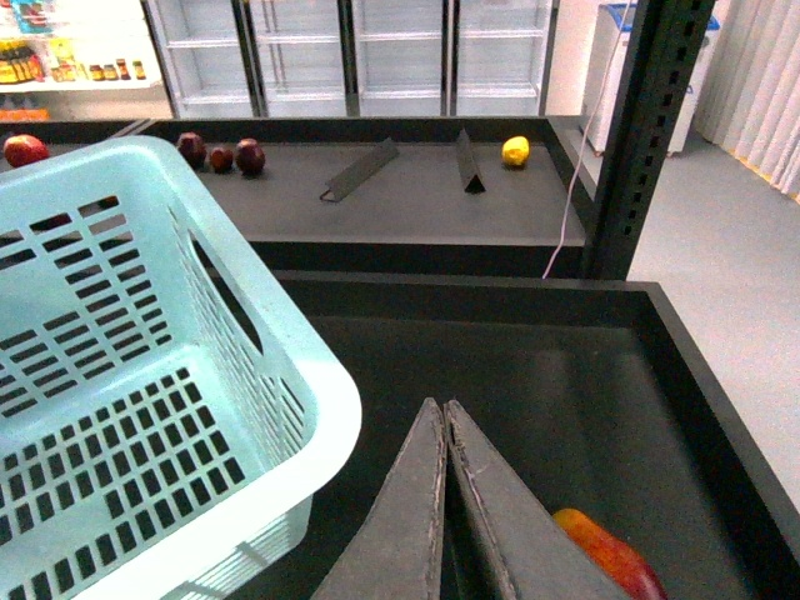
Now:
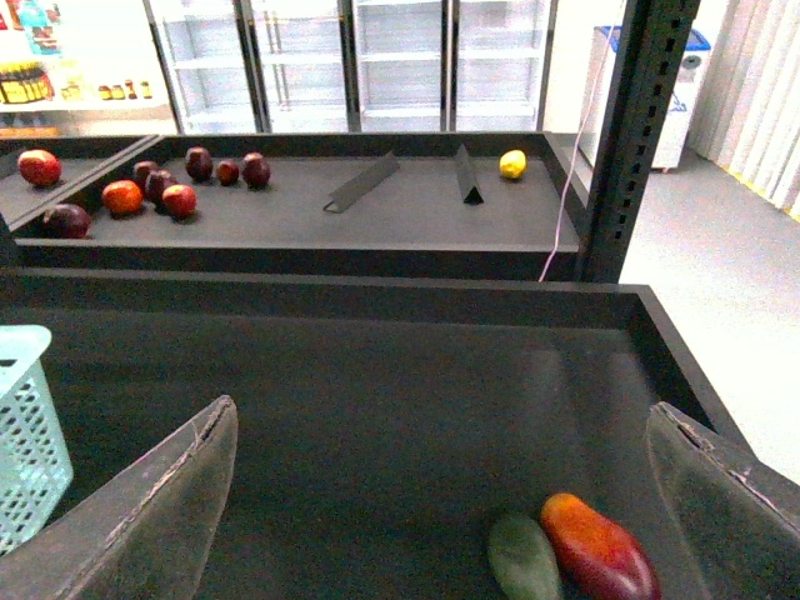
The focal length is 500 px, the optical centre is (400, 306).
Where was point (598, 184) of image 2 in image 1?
[606, 177]
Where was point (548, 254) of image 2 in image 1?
[553, 248]
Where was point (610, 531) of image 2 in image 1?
[620, 553]
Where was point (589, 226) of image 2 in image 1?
[596, 220]
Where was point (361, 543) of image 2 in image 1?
hidden
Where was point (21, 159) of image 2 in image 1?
[8, 144]
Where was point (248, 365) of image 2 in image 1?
hidden
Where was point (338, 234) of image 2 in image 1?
[334, 225]
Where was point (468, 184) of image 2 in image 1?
[469, 171]
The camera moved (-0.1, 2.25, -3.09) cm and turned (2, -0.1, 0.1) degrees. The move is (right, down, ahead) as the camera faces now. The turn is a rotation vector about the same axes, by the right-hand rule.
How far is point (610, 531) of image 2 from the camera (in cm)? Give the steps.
Match in image 1: (620, 553)
Lens distortion: small
With the camera's turn undone = (620, 553) rotated by (-2, 0.1, -0.1) degrees = (626, 575)
Shift in y = 575 - 531 = 44 px
Pixels from centre = 575 - 306 = 269 px
Depth = (focal length * move down - pixels from centre * move ahead) / shift = (500 * 2.25 - 269 * (-3.09)) / 44 = (1125 - (-831.21)) / 44 = 1956.21 / 44 = 44.5 cm
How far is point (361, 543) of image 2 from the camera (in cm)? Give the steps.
Match in image 1: hidden, so can't triangulate
Depth ≈ 49.9 cm
